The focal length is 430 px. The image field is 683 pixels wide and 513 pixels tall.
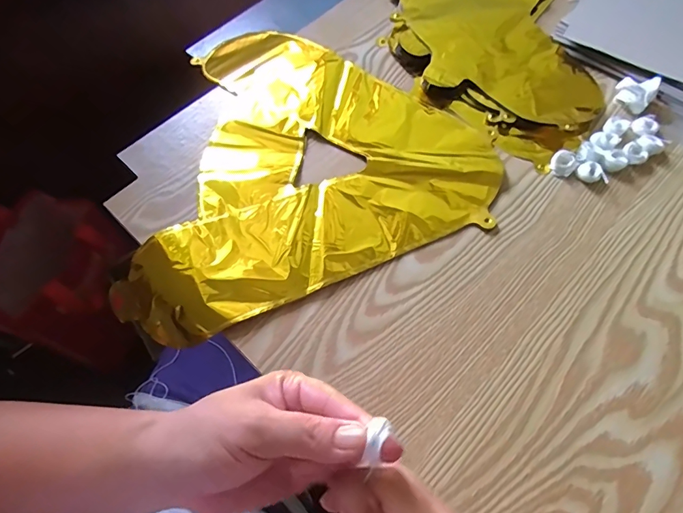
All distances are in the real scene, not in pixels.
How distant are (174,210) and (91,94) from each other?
2.226 ft

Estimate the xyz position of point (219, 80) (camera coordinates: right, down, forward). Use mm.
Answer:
(-140, -201, 488)

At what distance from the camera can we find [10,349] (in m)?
1.118

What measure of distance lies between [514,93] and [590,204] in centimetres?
14.6

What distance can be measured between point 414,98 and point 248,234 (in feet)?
0.803

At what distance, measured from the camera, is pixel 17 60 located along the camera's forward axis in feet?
2.284

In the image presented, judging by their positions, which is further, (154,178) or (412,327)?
(154,178)

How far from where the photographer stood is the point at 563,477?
30.2 centimetres

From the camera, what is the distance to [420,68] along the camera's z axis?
0.489 m

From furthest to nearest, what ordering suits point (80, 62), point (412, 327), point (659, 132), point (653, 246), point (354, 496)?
point (80, 62)
point (659, 132)
point (653, 246)
point (412, 327)
point (354, 496)

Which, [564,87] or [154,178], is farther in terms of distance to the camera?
[564,87]

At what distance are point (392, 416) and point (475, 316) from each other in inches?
4.22

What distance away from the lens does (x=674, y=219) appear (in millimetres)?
402

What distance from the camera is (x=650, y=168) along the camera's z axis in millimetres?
427

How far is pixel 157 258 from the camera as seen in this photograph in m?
0.371

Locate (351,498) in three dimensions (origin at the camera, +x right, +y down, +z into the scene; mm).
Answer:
(5, 121, 212)

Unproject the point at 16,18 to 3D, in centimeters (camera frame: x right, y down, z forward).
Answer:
(-52.5, -38.4, 67.6)

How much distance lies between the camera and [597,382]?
332 mm

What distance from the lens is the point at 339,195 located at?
0.405 meters

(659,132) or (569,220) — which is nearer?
(569,220)

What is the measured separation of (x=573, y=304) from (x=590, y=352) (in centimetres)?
4.1

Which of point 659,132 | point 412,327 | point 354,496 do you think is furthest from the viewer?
point 659,132

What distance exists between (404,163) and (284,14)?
31.4 cm
